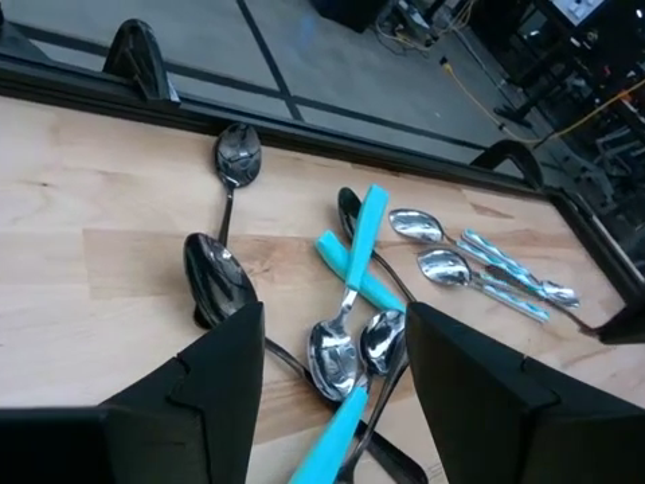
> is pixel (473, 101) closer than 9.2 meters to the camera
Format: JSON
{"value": true}
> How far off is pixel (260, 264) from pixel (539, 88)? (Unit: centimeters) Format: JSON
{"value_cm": 534.6}
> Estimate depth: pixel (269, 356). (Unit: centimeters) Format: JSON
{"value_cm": 25.2}
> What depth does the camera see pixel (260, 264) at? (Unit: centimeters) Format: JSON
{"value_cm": 29.0}
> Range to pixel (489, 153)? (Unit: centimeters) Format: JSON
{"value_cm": 72.3}
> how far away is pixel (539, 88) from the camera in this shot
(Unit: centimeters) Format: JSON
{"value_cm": 479.2}
